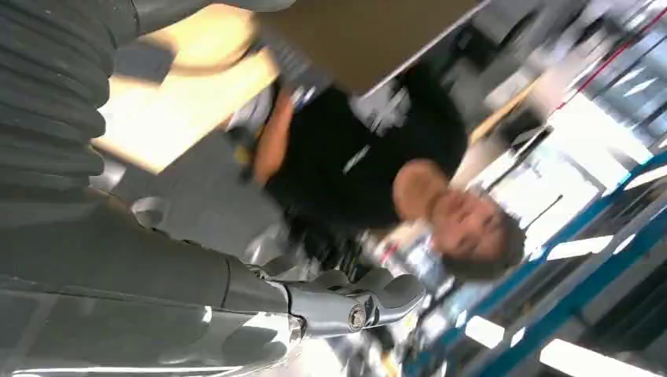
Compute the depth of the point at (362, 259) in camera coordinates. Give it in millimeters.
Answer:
2178 mm
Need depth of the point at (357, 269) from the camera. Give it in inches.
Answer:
83.5 in
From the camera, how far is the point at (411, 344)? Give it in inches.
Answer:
75.6 in
